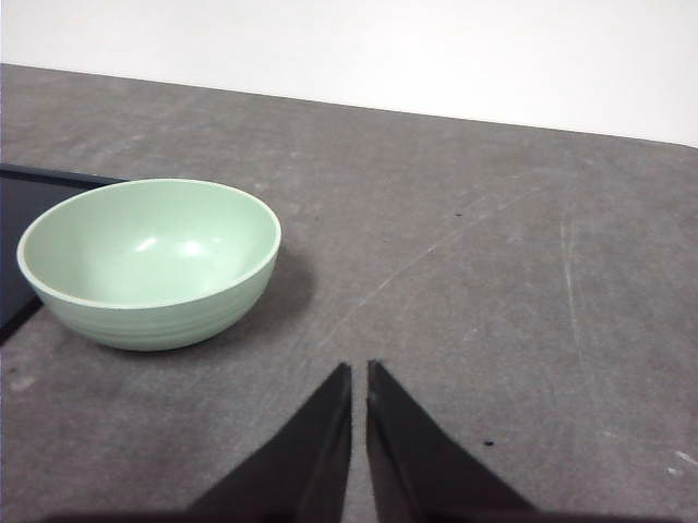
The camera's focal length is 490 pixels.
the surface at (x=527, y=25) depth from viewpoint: 25 inches.
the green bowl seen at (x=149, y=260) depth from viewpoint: 14 inches.
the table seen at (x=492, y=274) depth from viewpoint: 15 inches.
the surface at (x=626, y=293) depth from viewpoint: 15 inches.
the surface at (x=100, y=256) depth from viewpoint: 13 inches.
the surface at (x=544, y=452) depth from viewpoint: 10 inches.
